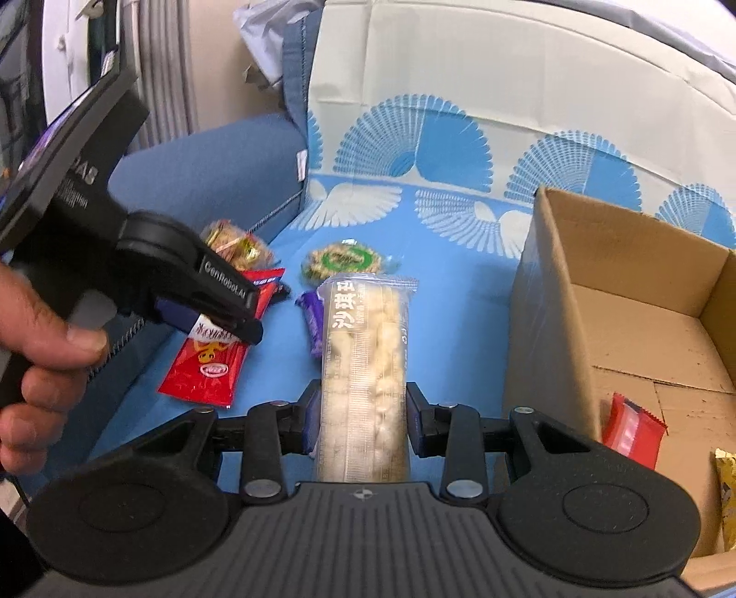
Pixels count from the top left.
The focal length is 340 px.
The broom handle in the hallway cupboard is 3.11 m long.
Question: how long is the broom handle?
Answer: The broom handle is 3.11 m long.

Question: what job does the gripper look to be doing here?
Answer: It looks to be picking up packaged snacks and putting them in a cardboard box.

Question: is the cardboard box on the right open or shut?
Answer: It's open at the top.

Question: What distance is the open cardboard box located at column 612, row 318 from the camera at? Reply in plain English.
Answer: The open cardboard box located at column 612, row 318 appears at a camera distance of 29.4 centimeters.

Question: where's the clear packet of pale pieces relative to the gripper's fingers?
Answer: between the two fingers

